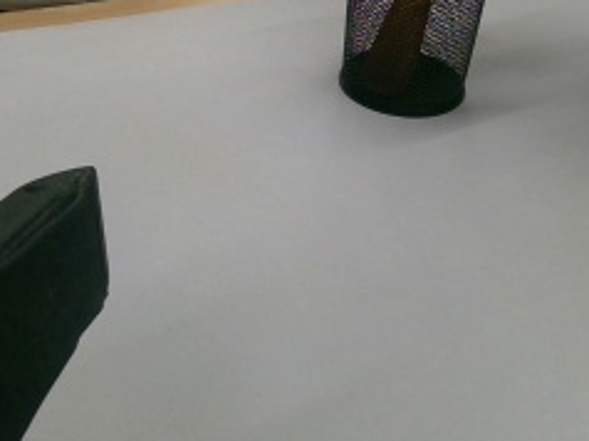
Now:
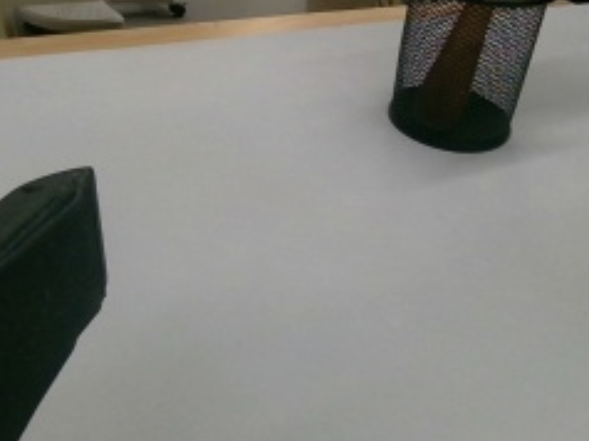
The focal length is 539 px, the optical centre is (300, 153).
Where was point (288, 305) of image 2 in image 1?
[226, 285]
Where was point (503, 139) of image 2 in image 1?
[456, 102]
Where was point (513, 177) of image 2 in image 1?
[466, 140]
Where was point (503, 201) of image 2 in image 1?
[455, 166]
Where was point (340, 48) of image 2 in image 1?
[293, 15]
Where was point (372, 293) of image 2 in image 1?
[315, 268]
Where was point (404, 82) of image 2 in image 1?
[354, 47]
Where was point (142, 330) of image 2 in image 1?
hidden
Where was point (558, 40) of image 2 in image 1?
out of view
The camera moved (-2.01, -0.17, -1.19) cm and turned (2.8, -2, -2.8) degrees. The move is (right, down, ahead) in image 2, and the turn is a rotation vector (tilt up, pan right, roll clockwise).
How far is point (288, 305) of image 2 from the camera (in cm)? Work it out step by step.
In image 1: (226, 285)
Lens distortion: small
Corrected for the turn = (226, 285) rotated by (-2.8, 2, 2.8) degrees = (237, 309)
Parallax in x = 237 − 288 = -51 px
Pixels from centre = 237 − 300 = -63 px
Depth = (focal length × move right − pixels from centre × move ahead) / parallax = (539 × (-2.01) − (-63) × (-1.19)) / (-51) = (-1083.39 − 74.97) / (-51) = -1158.36 / (-51) = 22.7 cm
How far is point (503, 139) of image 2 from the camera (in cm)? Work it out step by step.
In image 1: (456, 102)
Lens distortion: small
Corrected for the turn = (456, 102) rotated by (-2.8, 2, 2.8) degrees = (478, 136)
Parallax in x = 478 − 503 = -25 px
Pixels from centre = 478 − 300 = 178 px
Depth = (focal length × move right − pixels from centre × move ahead) / parallax = (539 × (-2.01) − 178 × (-1.19)) / (-25) = (-1083.39 − (-211.82)) / (-25) = -871.57 / (-25) = 34.9 cm
